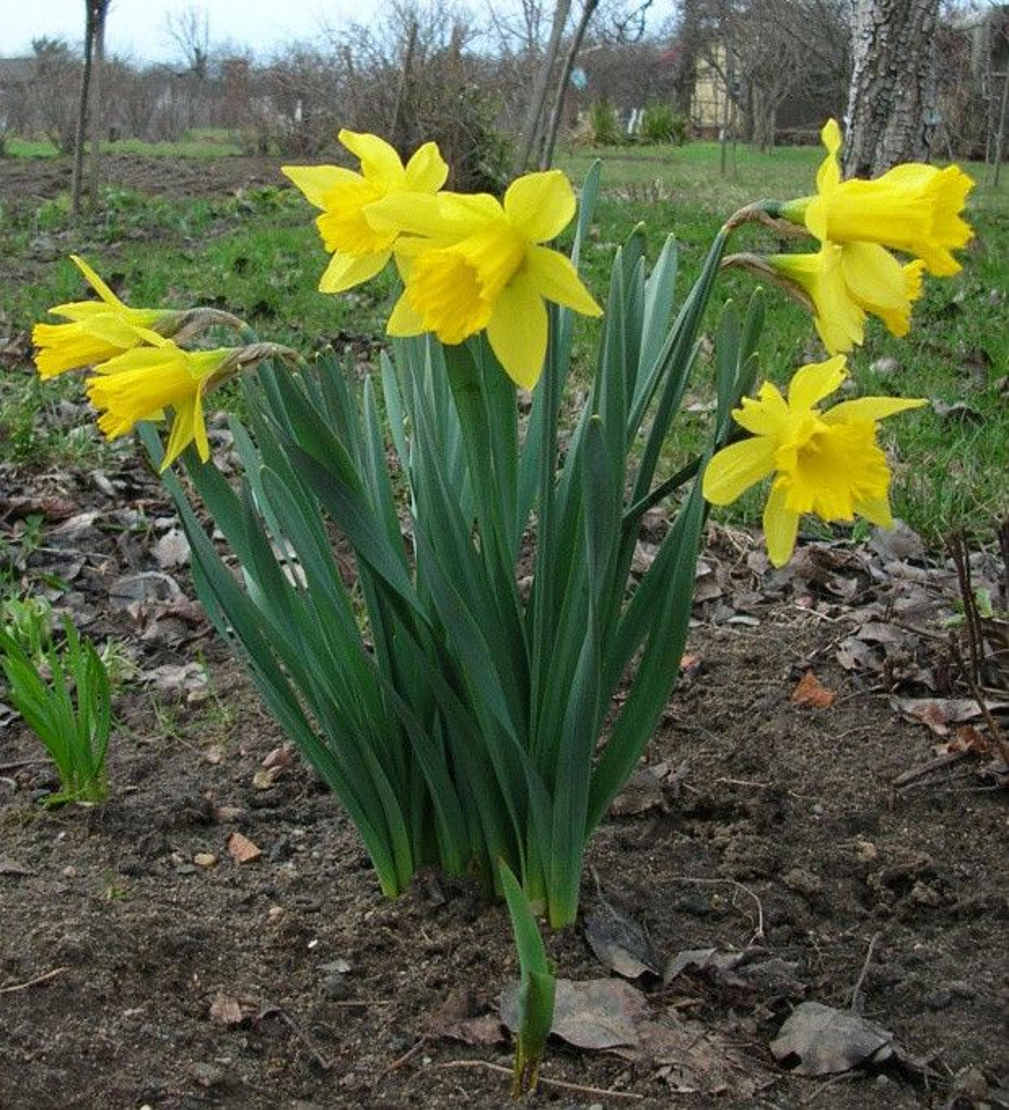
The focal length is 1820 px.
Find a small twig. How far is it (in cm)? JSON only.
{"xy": [545, 1081], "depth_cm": 70.3}
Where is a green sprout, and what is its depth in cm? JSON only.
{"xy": [529, 988], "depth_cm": 64.9}
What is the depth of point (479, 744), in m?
0.75
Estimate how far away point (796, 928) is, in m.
0.81
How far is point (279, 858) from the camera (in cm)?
87.3
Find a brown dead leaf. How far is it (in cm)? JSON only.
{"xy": [586, 1013], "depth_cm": 73.1}
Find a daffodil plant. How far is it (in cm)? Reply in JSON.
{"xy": [498, 490], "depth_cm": 73.1}
